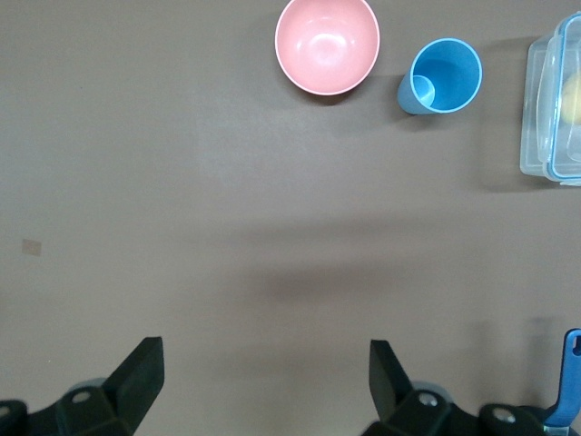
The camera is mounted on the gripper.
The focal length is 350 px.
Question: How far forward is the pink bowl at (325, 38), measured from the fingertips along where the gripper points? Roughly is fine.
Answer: 14 inches.

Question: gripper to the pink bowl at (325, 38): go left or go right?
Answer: Right.

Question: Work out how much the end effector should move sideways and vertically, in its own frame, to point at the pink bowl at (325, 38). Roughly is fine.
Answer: 2 inches right / 11 inches up.

